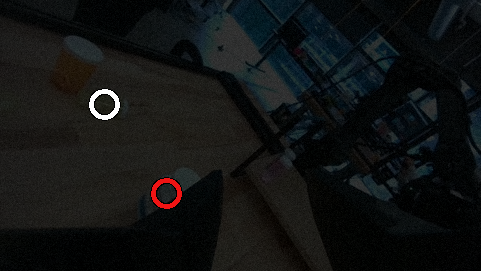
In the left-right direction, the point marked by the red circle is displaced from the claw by 93 mm to the left.
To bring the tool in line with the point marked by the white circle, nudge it left.
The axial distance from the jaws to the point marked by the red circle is 129 mm.
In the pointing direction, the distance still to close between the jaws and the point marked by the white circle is 247 mm.
